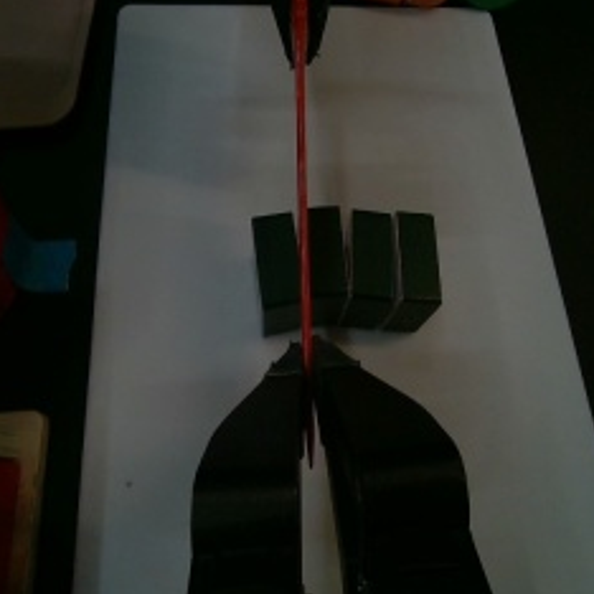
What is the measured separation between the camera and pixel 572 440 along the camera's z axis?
0.630 ft

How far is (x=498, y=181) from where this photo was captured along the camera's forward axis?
238 mm

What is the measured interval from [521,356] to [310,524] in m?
0.127

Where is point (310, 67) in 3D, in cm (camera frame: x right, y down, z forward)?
(0.9, -11.5, 26.0)

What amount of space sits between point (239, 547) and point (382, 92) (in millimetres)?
238

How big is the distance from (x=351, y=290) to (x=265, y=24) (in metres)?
0.176

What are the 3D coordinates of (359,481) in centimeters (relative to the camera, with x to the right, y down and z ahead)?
(1.2, 2.6, 7.4)

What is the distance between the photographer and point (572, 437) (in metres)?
0.193

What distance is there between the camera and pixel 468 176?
0.781 feet

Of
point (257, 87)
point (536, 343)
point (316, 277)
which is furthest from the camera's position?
point (257, 87)

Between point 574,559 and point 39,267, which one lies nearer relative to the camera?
point 574,559

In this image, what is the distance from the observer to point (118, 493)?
0.176m

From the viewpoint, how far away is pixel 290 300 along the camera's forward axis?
17.0 cm

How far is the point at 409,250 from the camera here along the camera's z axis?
0.172 metres

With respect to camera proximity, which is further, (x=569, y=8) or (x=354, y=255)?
(x=569, y=8)

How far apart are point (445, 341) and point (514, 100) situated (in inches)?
5.70

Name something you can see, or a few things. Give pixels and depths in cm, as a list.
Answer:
- white board [201, 125]: 24.0 cm

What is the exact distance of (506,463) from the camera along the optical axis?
18.8 cm
